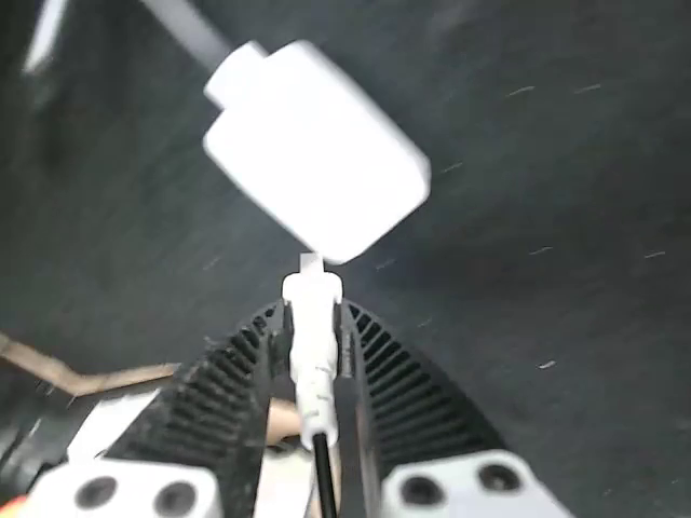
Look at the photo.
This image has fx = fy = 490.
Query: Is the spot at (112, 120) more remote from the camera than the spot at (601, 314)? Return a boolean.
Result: false
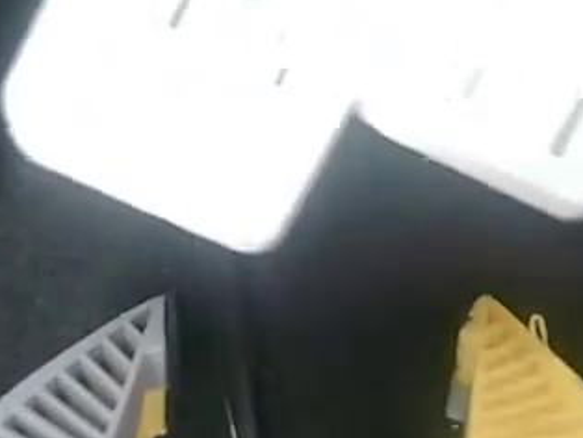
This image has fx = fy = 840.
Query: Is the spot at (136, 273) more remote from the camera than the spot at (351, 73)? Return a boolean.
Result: true
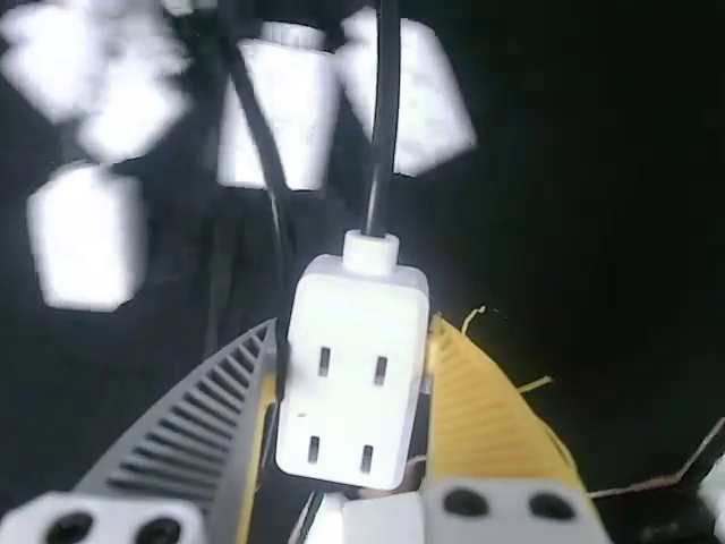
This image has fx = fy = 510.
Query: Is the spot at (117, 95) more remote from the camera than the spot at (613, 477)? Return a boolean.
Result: false
